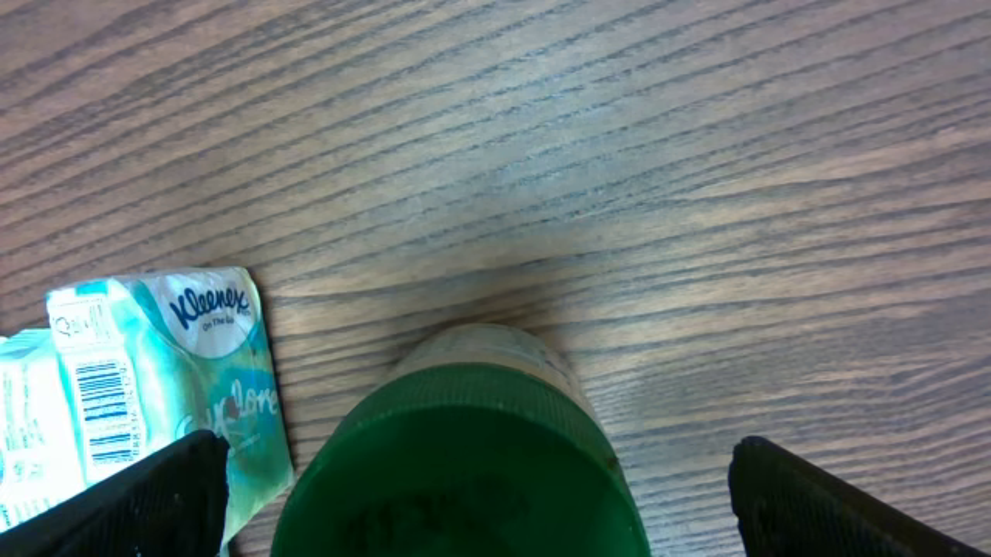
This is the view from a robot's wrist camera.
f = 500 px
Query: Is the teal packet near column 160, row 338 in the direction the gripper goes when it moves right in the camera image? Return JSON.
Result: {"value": "no"}
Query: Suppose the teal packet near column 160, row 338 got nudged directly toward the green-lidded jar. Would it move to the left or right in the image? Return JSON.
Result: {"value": "right"}
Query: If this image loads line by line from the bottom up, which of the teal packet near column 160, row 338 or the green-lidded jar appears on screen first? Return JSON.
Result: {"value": "the green-lidded jar"}
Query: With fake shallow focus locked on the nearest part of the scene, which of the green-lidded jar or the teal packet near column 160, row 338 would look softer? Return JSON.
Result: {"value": "the teal packet"}
